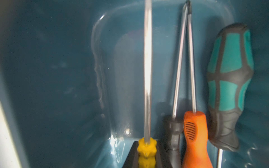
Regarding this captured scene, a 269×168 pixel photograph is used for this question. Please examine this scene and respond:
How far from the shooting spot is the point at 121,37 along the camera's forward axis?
3.79 inches

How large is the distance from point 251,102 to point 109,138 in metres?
0.146

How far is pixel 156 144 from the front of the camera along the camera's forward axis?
0.079 meters

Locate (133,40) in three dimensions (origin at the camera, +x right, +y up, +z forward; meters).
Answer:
(-0.008, 0.048, 0.097)

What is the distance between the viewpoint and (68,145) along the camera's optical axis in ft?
0.228

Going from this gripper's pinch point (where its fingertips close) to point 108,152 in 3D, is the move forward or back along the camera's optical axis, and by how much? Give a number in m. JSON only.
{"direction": "forward", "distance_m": 0.021}

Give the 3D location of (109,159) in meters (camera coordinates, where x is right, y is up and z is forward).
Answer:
(-0.040, -0.083, 0.119)

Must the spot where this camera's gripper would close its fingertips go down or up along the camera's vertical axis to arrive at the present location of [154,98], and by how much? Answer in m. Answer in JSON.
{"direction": "up", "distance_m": 0.040}

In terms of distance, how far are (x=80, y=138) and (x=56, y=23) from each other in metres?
0.083

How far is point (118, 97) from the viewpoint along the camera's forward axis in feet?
0.359

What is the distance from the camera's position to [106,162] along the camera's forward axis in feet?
0.377

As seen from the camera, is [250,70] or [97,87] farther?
[97,87]

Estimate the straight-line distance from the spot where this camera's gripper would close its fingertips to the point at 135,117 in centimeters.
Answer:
2.7

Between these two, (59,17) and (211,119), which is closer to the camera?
(59,17)

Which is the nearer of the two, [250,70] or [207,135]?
[250,70]

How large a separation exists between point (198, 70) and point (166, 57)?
35 mm

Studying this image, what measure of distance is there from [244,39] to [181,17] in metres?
0.053

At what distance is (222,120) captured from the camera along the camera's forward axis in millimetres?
84

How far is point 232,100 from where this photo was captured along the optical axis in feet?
0.254

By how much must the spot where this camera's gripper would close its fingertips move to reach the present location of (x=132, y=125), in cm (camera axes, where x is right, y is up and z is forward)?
(-1.1, 0.9, 2.0)

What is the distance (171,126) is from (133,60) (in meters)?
0.075

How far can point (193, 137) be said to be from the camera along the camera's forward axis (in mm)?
94

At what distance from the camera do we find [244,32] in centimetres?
7.1

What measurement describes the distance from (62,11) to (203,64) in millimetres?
123

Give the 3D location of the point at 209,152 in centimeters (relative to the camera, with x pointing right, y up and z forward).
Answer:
(7.9, -6.9, 11.0)
